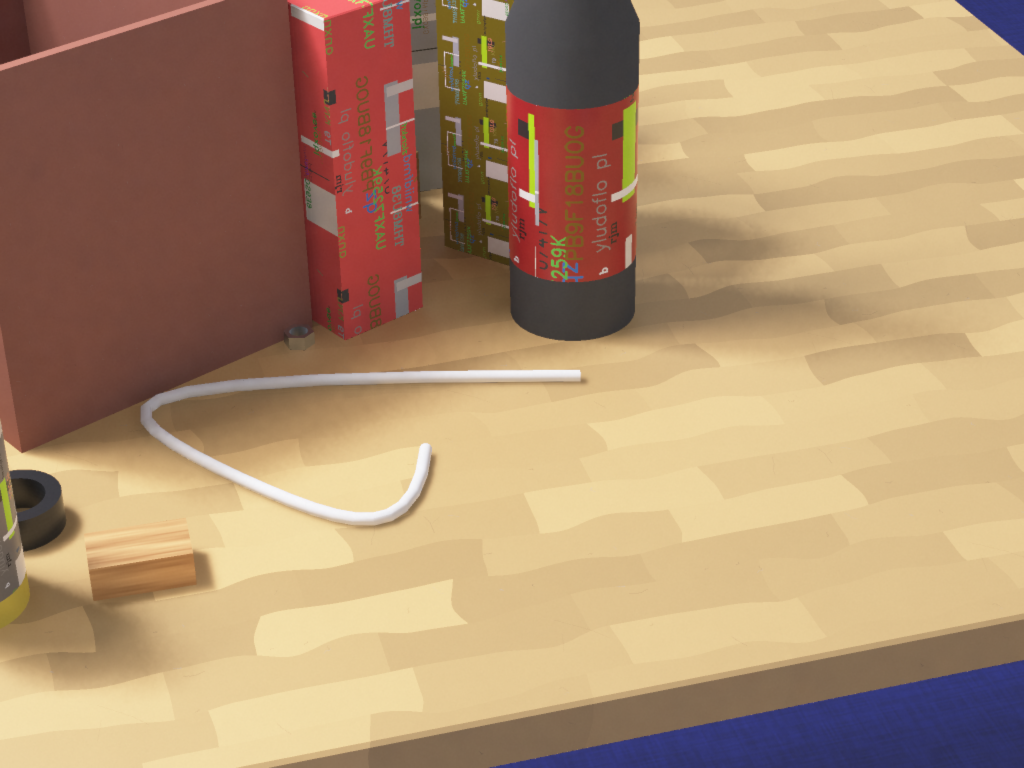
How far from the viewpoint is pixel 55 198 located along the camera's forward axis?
110.1cm

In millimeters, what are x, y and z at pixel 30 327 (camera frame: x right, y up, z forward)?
(-258, 30, 1123)

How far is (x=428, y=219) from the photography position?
138.2 centimetres

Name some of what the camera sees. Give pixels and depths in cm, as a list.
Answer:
- block (140, 559): 103.4 cm

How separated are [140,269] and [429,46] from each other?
0.300 m

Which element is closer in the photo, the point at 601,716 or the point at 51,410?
the point at 601,716

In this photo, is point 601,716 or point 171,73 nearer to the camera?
point 601,716

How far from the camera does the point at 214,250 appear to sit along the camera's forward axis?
118.8 centimetres

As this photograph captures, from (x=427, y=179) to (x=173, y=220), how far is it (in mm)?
288

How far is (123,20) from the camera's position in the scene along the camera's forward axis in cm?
128.8

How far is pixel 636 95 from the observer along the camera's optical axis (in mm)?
1190

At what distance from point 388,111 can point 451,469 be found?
21.7 centimetres

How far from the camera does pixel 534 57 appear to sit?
3.796 feet

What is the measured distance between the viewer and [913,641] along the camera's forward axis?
100.5 cm

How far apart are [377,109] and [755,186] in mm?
329

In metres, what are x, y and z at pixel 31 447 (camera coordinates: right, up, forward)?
(-0.265, -0.035, 1.155)

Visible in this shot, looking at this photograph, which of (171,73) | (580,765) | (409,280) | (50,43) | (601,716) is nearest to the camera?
(601,716)

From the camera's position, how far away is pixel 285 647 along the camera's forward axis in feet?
3.297
